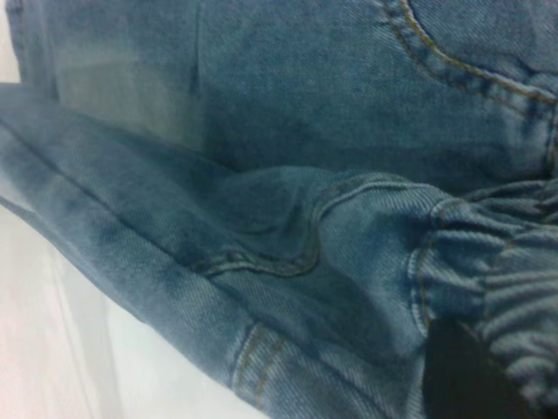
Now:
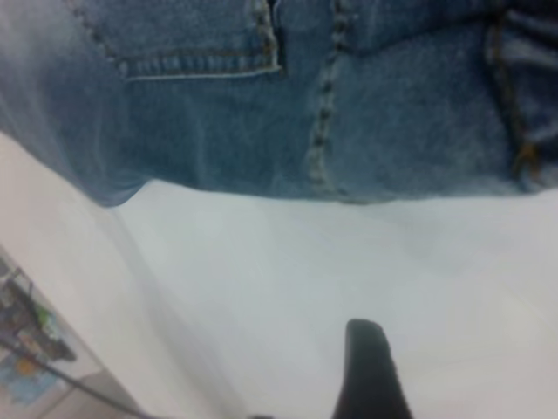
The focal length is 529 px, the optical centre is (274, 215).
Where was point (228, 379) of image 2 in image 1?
out of view
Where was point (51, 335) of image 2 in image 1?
out of view
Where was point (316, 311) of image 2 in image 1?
out of view
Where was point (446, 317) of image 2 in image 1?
out of view
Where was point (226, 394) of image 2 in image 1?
out of view
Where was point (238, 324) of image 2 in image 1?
out of view
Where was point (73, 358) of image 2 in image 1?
out of view
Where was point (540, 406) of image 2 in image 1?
out of view
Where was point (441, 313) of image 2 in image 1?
out of view
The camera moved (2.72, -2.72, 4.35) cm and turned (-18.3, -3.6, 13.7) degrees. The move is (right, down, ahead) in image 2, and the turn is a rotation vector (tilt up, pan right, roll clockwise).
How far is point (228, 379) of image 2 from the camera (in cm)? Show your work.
Same point in image 1: out of view, so can't triangulate
Depth by eye ≈ 46.3 cm
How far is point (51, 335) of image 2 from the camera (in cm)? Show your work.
Same point in image 1: out of view, so can't triangulate
Depth by eye ≈ 193.7 cm
